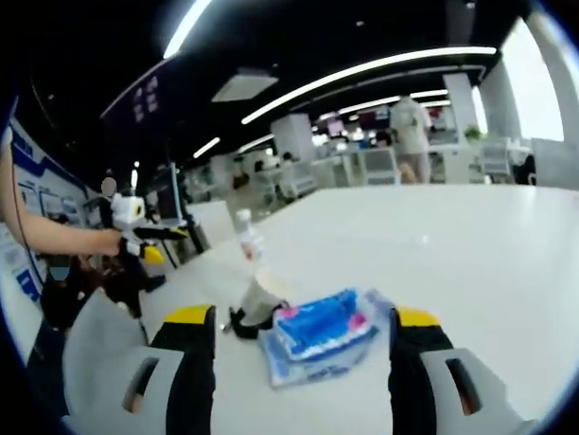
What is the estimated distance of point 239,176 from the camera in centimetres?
525.2

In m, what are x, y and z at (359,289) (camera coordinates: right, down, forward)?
(0.135, 0.139, 0.352)

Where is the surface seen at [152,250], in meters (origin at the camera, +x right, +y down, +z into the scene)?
(-0.267, 0.063, 0.321)

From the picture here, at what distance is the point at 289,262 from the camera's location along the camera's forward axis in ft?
1.736

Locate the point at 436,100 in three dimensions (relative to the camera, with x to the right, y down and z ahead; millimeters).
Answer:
(3699, -3019, 3435)

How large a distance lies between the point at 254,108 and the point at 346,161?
8.999 feet

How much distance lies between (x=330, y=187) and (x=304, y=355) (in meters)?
3.743

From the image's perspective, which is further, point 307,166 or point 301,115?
point 301,115

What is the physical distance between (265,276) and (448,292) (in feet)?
1.078

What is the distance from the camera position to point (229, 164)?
5121 mm

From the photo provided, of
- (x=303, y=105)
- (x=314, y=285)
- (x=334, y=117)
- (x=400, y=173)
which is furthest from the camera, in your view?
(x=303, y=105)

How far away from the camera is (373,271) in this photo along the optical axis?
1.278 ft

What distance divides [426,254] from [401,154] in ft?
7.484

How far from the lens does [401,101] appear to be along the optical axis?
6.347 feet

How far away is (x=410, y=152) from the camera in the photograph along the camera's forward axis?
207.9 centimetres

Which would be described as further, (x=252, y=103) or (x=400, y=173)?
(x=252, y=103)

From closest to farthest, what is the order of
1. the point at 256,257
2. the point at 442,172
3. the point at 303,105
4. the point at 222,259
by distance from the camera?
the point at 256,257, the point at 222,259, the point at 442,172, the point at 303,105

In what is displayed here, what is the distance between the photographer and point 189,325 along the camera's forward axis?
79 mm

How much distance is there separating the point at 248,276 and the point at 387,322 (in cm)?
37.6

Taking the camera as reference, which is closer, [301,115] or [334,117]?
[334,117]

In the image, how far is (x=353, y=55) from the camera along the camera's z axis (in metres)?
2.702

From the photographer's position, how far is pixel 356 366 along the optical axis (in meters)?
0.203

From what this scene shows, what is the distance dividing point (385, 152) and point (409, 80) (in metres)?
3.675
